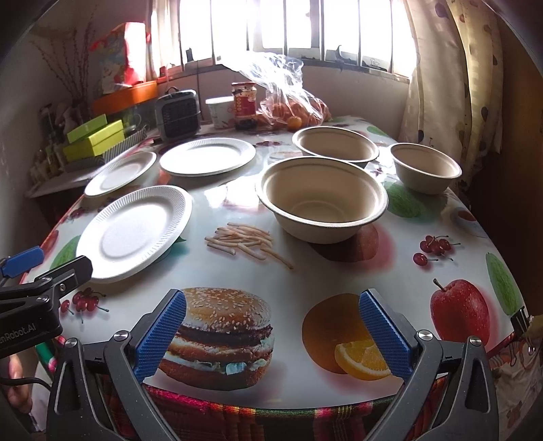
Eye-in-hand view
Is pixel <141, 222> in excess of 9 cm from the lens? Yep
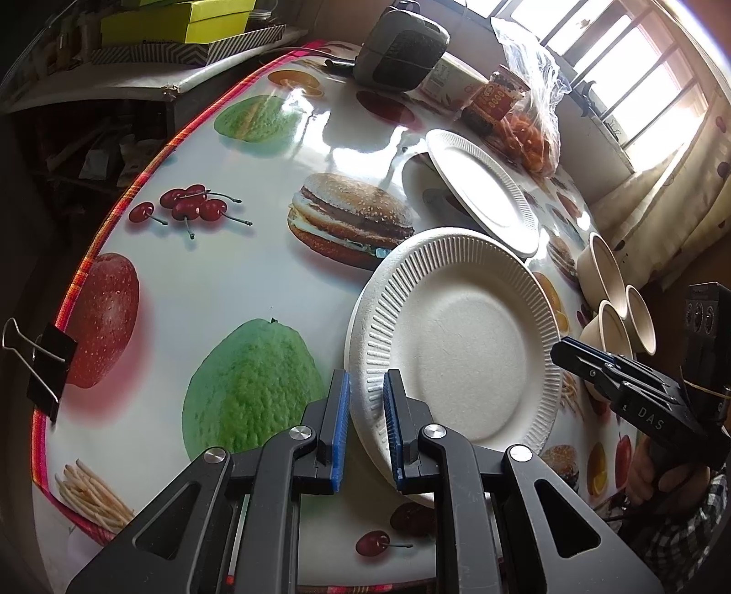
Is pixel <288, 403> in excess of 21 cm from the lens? Nope
